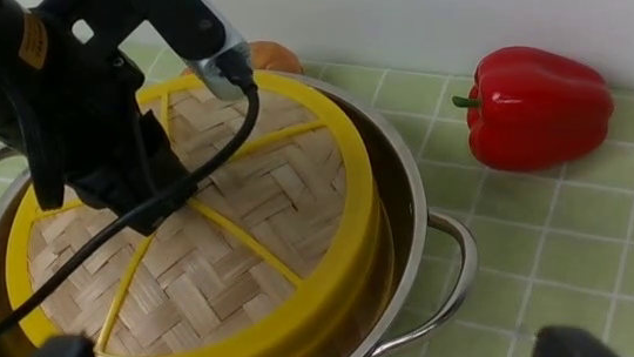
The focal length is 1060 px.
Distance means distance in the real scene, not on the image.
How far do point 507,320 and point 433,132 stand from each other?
16.4 centimetres

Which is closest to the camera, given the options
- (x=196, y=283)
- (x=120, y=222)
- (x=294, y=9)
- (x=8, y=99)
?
(x=8, y=99)

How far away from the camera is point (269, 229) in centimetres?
58.9

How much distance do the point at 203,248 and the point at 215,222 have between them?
17 mm

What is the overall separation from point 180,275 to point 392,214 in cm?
12.8

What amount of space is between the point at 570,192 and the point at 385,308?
17.3 cm

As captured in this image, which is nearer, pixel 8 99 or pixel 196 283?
pixel 8 99

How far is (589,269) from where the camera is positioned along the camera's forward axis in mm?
643

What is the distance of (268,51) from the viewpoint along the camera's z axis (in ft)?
2.497

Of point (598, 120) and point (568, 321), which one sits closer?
point (568, 321)

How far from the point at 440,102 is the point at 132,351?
1.005 feet

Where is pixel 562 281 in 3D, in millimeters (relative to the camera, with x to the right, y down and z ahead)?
(146, 61, 643)

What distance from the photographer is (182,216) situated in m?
0.603

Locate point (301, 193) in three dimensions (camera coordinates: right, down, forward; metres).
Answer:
(-0.009, 0.008, 0.599)

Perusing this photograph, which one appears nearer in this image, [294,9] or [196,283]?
[196,283]

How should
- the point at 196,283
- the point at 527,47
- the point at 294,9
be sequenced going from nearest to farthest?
the point at 196,283
the point at 527,47
the point at 294,9

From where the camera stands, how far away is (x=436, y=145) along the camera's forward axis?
2.413 ft

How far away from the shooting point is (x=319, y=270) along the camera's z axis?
567 mm

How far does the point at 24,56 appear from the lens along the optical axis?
1.497 feet

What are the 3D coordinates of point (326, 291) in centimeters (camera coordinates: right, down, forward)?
(0.5, 5.9, 56.1)

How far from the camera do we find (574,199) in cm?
67.9

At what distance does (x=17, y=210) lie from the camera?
0.689m

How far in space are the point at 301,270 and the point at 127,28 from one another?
0.524 ft
